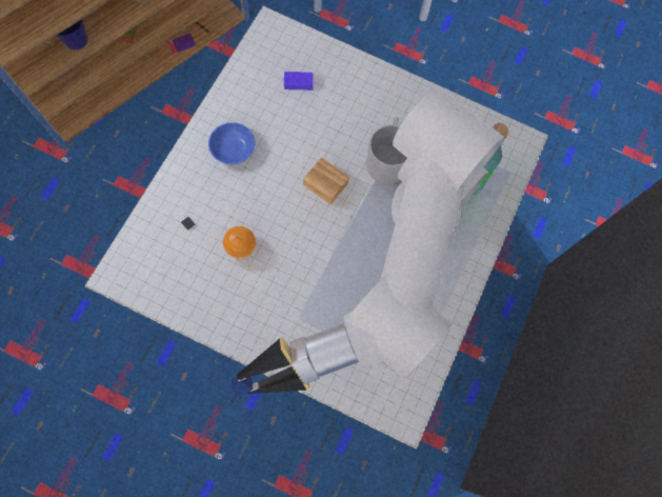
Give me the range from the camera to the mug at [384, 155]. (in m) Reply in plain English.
The camera is 1.32 metres from the mug at [384, 155].
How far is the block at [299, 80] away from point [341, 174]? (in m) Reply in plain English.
Around 0.24 metres.
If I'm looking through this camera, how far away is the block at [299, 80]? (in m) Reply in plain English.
That's 1.35 metres.
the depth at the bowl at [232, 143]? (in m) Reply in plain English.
It's roughly 1.32 metres from the lens.
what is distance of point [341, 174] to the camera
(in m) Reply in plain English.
1.27 metres or so.
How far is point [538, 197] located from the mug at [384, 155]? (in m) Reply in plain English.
They're about 0.93 metres apart.
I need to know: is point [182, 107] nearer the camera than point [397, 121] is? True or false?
False.
